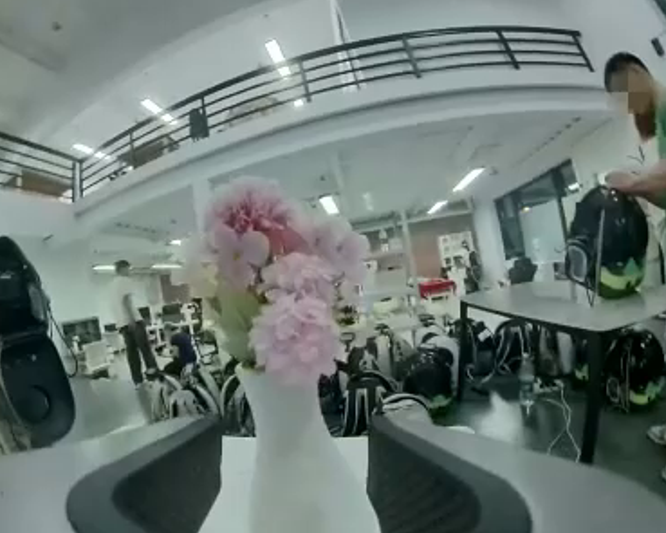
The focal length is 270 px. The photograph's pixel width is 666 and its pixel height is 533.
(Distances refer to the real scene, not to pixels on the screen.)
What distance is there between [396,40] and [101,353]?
6.37 meters

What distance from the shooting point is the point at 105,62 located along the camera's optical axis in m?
2.94

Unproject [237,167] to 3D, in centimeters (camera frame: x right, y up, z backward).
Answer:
(-101.5, 109.2, -275.5)

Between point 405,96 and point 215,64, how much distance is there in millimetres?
4197

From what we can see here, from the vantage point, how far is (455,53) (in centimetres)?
263.6

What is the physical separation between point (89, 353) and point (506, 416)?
5.54m

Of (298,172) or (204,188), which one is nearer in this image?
(204,188)

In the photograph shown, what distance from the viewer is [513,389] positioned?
1.64 m

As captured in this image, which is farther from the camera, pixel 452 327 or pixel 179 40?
pixel 179 40

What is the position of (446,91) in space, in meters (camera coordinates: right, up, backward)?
(1.165, 1.747, -2.434)

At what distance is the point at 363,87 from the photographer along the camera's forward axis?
284.7cm

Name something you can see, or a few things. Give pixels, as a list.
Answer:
- pink flowers (275,279)
- white vase (302,524)

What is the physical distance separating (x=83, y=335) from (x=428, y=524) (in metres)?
5.83

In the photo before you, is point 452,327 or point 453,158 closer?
point 452,327

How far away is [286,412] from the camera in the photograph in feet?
0.55

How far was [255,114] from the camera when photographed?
118.43 inches

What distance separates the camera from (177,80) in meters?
4.45

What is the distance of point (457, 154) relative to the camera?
12.289 ft
